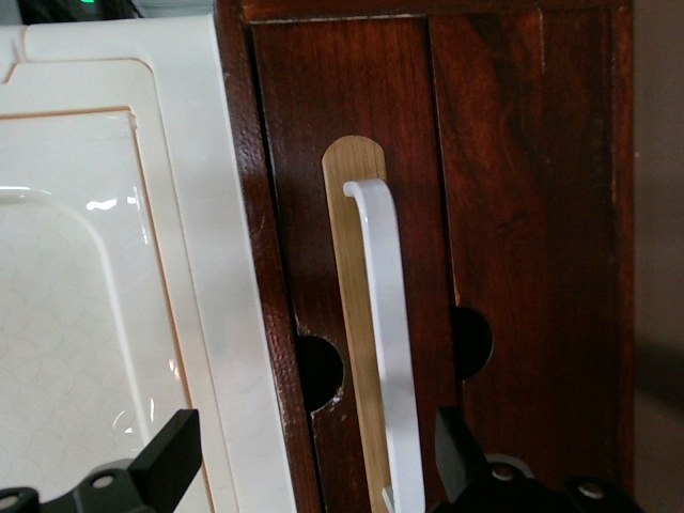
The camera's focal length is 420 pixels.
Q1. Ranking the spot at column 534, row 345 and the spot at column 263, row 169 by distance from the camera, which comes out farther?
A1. The spot at column 534, row 345

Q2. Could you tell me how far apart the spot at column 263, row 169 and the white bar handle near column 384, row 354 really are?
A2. 3.8 inches

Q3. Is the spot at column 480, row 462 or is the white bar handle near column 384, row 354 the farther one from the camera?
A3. The white bar handle near column 384, row 354

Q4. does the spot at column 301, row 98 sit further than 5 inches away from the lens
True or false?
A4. True

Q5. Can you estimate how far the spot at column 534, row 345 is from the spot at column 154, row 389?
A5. 7.8 inches

